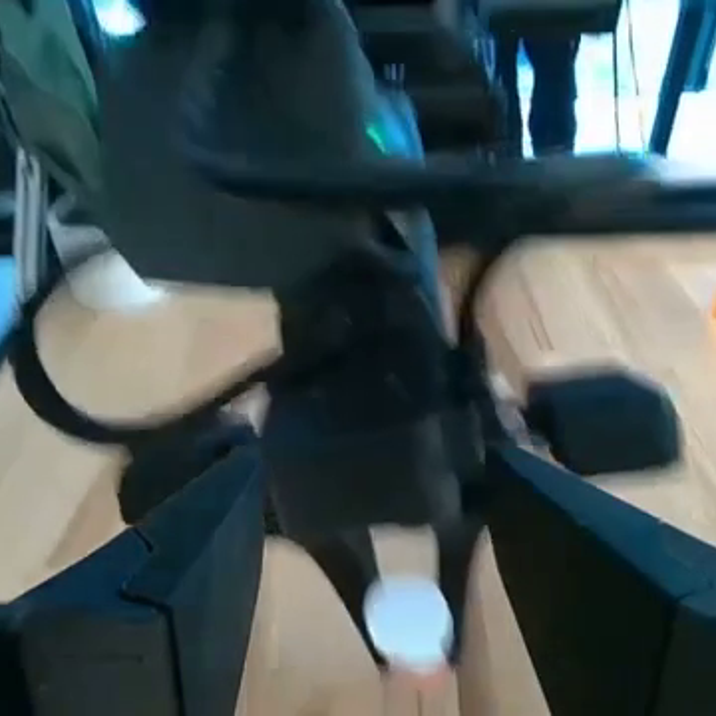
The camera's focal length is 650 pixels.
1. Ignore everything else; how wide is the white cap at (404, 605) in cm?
2.7 cm
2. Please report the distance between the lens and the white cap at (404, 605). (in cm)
20.7 cm
